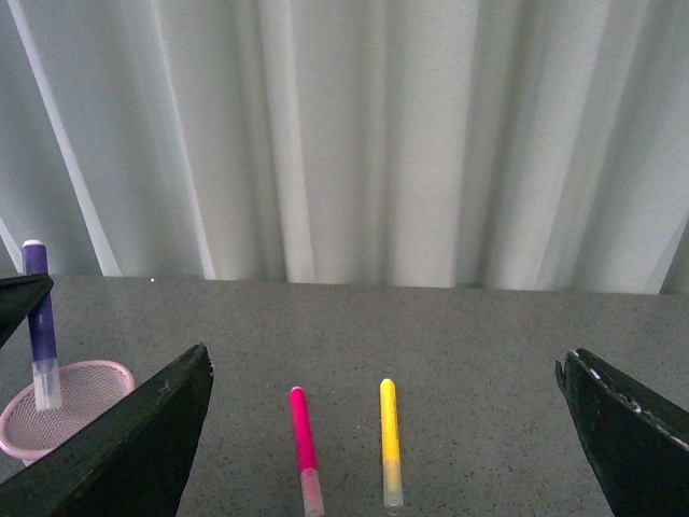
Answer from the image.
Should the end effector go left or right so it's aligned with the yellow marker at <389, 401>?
right
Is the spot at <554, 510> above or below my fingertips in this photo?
below
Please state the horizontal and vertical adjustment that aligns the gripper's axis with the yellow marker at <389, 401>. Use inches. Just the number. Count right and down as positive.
[1.4, 10.7]
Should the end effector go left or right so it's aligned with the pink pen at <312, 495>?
left
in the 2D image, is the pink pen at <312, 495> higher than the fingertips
no
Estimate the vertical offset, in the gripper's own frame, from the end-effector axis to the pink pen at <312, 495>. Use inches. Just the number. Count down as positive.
10.8
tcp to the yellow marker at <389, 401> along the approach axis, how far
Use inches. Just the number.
9.1
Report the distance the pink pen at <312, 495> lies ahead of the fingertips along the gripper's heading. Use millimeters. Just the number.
134
